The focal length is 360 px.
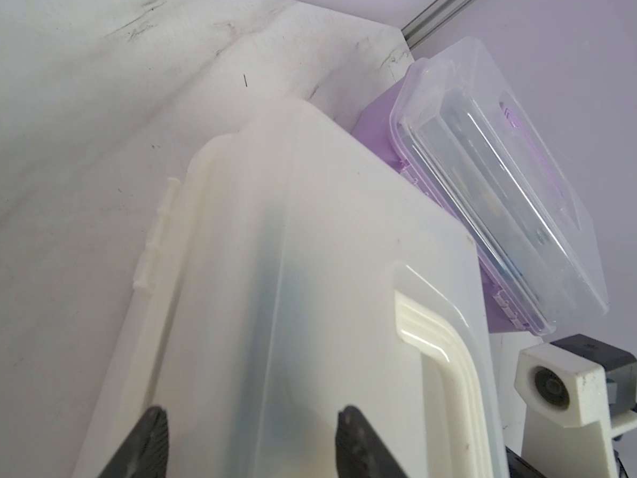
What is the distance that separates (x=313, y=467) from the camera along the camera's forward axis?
102 millimetres

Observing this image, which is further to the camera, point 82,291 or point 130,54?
point 130,54

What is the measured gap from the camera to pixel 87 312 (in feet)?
0.541

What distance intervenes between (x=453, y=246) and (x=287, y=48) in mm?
248

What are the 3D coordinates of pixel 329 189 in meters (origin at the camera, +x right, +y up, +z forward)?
(0.003, 0.018, 0.138)

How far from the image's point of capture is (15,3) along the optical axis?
0.171m

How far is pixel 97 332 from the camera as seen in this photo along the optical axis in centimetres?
16.6

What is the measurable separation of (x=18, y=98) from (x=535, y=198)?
392mm

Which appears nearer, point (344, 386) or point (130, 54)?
point (344, 386)

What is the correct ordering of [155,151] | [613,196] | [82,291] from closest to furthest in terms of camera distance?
[82,291]
[155,151]
[613,196]

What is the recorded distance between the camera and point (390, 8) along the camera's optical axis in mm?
559

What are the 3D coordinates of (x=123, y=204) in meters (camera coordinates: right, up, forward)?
(-0.113, 0.019, 0.190)

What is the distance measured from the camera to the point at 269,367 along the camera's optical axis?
0.327 feet

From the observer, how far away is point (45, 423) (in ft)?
0.468

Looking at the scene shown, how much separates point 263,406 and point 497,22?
69.0cm

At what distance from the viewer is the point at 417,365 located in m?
0.150

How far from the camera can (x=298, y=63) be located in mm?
352

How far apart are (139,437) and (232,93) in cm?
25.1

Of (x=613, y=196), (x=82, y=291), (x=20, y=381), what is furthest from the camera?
(x=613, y=196)

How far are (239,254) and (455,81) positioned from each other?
281mm

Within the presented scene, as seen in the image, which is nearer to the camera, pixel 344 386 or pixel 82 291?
pixel 344 386

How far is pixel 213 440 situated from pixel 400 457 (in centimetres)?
7.5

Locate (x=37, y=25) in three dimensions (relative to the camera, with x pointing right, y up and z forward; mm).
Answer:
(-161, 115, 178)
